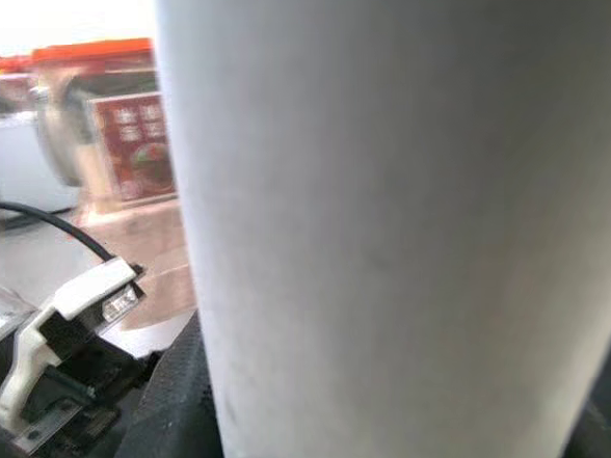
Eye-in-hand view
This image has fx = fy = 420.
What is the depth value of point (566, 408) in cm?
6.4

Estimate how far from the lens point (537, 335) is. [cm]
5.4

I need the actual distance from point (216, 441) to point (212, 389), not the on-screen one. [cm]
0.8

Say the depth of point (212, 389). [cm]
7.0

